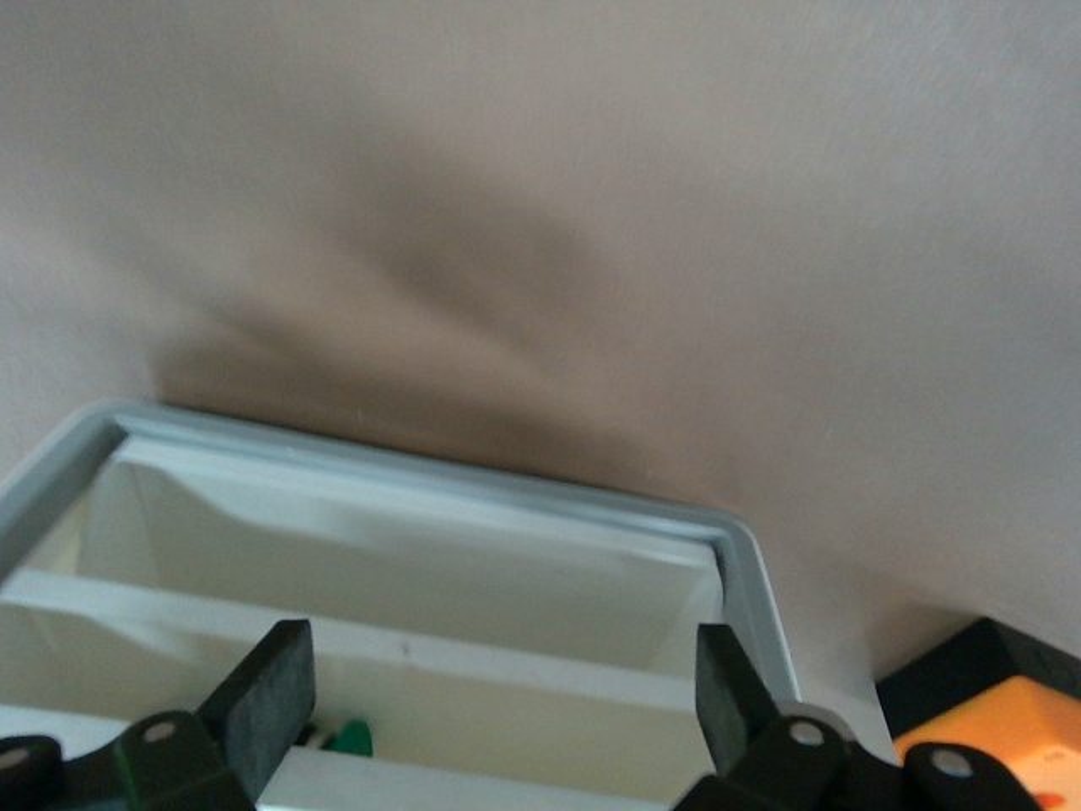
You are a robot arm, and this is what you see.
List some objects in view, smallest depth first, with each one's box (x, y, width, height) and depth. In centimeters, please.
1. green object: [324, 720, 49, 37]; 24.5 cm
2. white divided storage bin: [0, 406, 796, 405]; 32.5 cm

